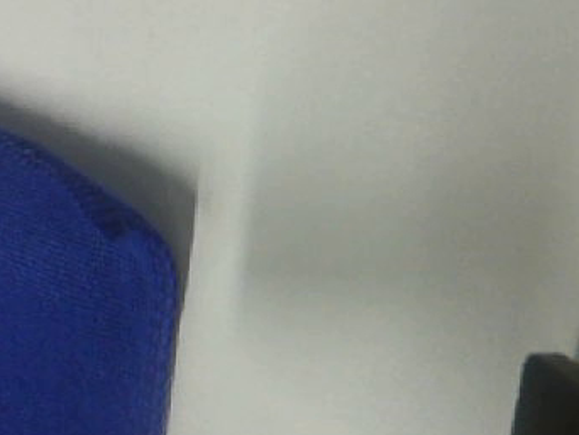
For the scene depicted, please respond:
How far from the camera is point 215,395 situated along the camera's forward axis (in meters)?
0.182

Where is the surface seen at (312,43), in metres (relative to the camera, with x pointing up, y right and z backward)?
(0.032, 0.004, -0.157)

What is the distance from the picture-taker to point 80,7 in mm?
179

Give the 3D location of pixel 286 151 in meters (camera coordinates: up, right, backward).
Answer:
(0.013, -0.001, -0.163)

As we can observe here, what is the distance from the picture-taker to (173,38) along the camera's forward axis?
17.0cm

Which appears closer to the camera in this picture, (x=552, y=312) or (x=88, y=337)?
(x=552, y=312)

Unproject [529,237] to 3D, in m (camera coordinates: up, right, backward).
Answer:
(-0.003, 0.040, -0.146)

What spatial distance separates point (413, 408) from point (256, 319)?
0.036m

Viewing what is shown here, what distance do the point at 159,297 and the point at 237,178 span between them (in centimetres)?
3.2

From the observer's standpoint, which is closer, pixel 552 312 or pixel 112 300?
pixel 552 312

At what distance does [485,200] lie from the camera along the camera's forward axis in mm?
148

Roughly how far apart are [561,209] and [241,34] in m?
0.067

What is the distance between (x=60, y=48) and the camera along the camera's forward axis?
7.21 inches

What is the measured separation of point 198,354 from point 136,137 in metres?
0.048

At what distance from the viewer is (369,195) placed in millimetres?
158

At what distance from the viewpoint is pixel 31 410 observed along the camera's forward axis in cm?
20.4

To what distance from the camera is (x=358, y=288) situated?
6.38 inches

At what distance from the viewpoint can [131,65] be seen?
17.6cm

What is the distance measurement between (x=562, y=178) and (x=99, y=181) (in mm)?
97
